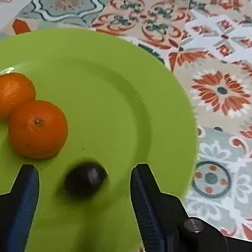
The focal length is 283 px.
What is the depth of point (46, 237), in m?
0.151
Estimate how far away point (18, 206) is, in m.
0.088
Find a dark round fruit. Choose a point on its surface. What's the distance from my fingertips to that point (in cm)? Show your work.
Where the fingertips would meet: pixel (87, 173), depth ≈ 12.9 cm
Dark round fruit: pixel (85, 180), depth ≈ 16.3 cm
Ahead = object depth - fingertip depth = 16.3 - 12.9 = 3.4 cm
Right of the fingertips ≈ -0.1 cm
Down from the fingertips ≈ 1.4 cm
Straight-line distance = √(ahead² + right² + down²) = √(3.4² + (-0.1)² + 1.4²) = 3.7 cm
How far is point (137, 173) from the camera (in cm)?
10.7
